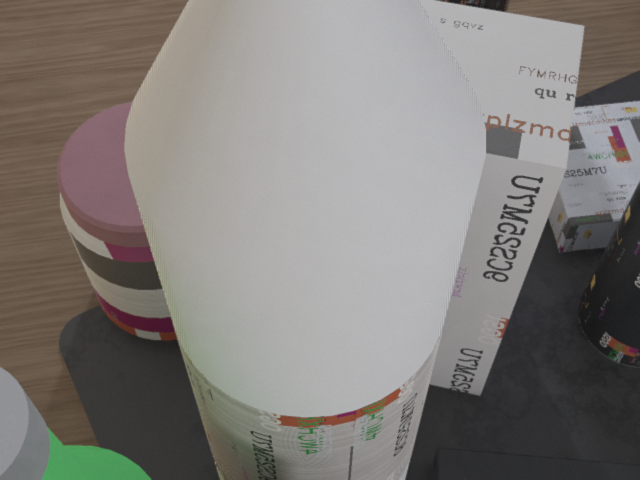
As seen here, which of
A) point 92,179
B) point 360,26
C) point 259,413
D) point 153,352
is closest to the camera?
point 360,26

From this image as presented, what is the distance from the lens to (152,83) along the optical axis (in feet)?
0.66

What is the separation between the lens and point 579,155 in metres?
0.47

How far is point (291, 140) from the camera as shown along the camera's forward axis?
0.18 m

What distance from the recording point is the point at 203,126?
0.604 ft

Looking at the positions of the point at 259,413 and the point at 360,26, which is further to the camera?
the point at 259,413

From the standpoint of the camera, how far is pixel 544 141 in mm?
282

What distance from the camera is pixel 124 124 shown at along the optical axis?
0.39 m

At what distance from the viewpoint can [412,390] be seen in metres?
0.28

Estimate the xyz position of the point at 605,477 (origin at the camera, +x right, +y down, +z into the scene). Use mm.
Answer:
(124, 103, 387)

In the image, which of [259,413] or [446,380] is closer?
[259,413]

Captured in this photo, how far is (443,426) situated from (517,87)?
0.613ft

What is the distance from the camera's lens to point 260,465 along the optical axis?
1.002 ft

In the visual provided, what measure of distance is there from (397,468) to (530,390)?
0.372 ft

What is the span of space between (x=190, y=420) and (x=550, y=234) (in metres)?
0.21

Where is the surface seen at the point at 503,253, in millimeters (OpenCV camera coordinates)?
(67, 5, 324)

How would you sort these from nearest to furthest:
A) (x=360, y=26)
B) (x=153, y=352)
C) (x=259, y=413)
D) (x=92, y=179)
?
(x=360, y=26) < (x=259, y=413) < (x=92, y=179) < (x=153, y=352)

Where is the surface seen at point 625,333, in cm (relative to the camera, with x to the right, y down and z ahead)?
(14.1, 4.3, 41.2)

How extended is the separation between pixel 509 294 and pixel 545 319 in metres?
0.11

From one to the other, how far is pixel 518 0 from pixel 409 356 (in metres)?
0.39

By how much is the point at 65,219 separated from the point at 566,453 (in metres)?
0.25

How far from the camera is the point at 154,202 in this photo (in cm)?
20.2

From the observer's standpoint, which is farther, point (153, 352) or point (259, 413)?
point (153, 352)
